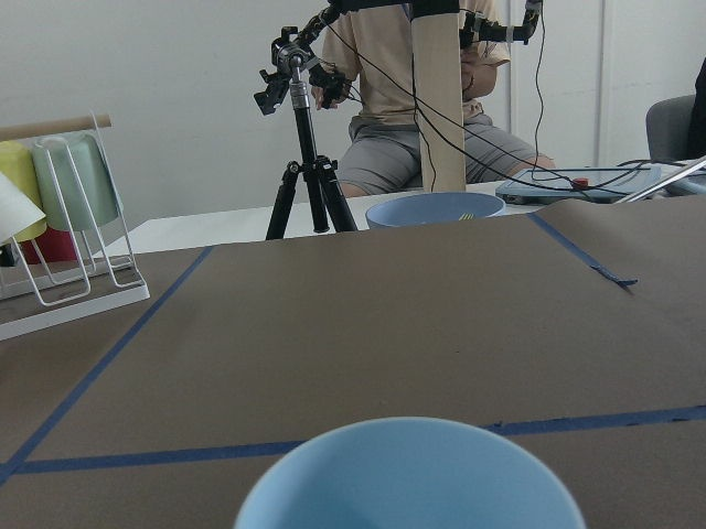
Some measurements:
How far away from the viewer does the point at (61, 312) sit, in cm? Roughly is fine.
Roughly 47 cm
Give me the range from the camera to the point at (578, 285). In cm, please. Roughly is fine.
Roughly 42 cm
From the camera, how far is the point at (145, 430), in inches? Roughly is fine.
Roughly 12 in
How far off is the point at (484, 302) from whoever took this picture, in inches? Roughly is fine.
Roughly 16 in
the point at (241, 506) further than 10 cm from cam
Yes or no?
Yes
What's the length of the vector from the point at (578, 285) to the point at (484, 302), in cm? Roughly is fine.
Roughly 8 cm
